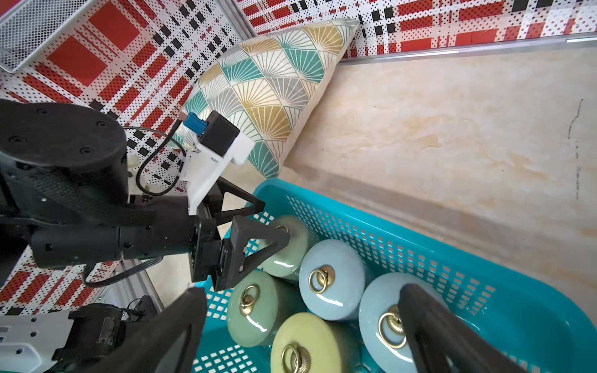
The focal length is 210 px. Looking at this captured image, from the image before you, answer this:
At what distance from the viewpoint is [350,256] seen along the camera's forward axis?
9.38 inches

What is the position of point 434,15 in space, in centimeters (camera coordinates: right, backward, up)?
(28.2, -43.8, 33.1)

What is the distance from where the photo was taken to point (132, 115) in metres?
0.575

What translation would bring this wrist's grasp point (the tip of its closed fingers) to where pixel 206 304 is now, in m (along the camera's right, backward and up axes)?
(-0.041, 0.004, 0.001)

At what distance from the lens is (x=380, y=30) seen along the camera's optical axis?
52.1 centimetres

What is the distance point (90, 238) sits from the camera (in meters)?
0.163

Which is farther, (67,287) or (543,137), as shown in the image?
(67,287)

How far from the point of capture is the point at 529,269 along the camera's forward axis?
0.233 metres

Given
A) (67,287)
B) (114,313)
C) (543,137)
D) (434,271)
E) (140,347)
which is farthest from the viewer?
(67,287)

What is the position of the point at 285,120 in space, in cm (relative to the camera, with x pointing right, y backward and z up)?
(-2.9, -41.7, 11.8)

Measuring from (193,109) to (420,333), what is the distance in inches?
22.56

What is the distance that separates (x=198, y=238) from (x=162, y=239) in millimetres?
33

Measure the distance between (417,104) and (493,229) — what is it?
0.816 feet

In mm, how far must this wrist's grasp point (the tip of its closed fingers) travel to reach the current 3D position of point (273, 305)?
188

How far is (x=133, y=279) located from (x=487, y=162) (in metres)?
0.804

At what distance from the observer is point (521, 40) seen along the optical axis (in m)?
0.390

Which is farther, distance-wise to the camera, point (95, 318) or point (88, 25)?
point (88, 25)

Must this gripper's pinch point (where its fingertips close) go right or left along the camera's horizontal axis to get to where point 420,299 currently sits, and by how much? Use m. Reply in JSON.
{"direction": "right", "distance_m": 0.048}

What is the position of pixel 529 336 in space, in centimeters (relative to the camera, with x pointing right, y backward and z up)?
(18.3, -16.6, -11.4)

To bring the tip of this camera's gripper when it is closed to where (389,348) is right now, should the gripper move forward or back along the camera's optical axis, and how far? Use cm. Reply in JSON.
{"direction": "forward", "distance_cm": 8.8}

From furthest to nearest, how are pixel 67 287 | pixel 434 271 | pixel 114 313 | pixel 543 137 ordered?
pixel 67 287 > pixel 114 313 > pixel 543 137 > pixel 434 271

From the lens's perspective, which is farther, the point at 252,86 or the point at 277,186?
the point at 252,86

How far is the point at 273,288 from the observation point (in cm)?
26.6

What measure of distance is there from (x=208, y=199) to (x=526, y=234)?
371mm

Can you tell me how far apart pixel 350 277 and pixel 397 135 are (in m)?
0.281

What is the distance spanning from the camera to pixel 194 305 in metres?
0.086

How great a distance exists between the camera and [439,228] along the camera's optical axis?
29.2 cm
